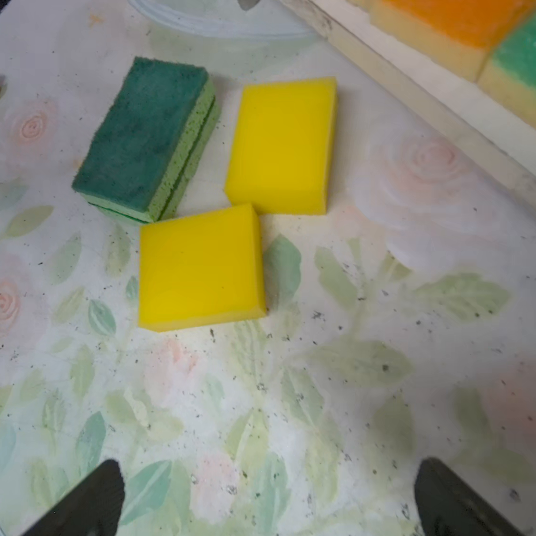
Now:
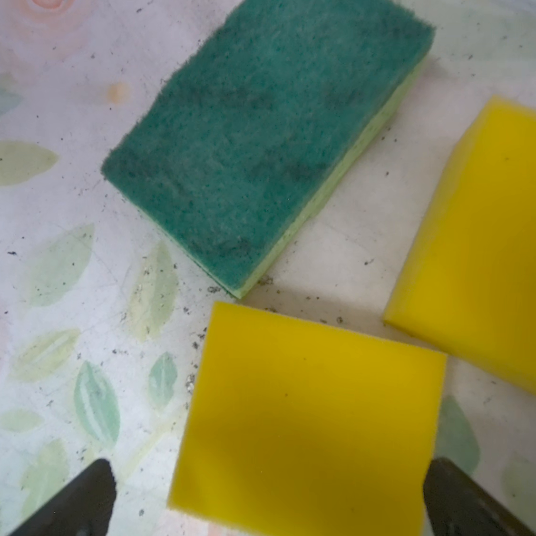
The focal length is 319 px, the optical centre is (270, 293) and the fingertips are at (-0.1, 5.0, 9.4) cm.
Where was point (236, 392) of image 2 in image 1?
[160, 263]
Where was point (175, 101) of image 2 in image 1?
[98, 144]
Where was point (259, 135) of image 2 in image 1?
[137, 142]
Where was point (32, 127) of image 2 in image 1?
[37, 197]
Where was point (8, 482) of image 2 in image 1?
[62, 378]
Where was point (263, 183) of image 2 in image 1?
[143, 160]
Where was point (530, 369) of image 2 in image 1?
[285, 188]
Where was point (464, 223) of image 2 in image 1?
[244, 140]
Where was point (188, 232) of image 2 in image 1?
[115, 193]
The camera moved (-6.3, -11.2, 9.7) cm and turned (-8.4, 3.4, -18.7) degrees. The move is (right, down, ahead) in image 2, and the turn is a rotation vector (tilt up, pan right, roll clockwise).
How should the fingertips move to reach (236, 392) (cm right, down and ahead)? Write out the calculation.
Same point in image 1: (160, 263)
Lens distortion: small
Corrected for the turn = (160, 263) rotated by (8.4, -3.4, 18.7) degrees = (159, 175)
Parallax in y = 175 - 392 = -217 px
Pixels from centre = 175 - 293 = -118 px
Depth = (focal length * move down - pixels from centre * move ahead) / parallax = (319 * (-11.2) - (-118) * 9.7) / (-217) = (-3572.8 - (-1144.6)) / (-217) = -2428.2 / (-217) = 11.2 cm
Right of the camera ≈ -1.2 cm
Down from the camera ≈ 3.2 cm
From the fingertips = (right, down, depth) - fingertips = (-1.2, 3.2, 11.2) - (-0.1, 5.0, 9.4) = (-1.1, -1.8, 1.8) cm
Is that point where the fingertips would close? no
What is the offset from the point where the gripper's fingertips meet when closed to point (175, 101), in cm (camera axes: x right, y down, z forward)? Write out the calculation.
Same point in image 1: (98, 144)
Lens distortion: small, but non-square pixels can throw off triangulation
Estimated depth ≈ 11.8 cm
Right of the camera ≈ -3.5 cm
Down from the camera ≈ -6.7 cm
From the fingertips = (right, down, depth) - fingertips = (-3.5, -6.7, 11.8) - (-0.1, 5.0, 9.4) = (-3.4, -11.7, 2.4) cm
Is that point where the fingertips would close? no
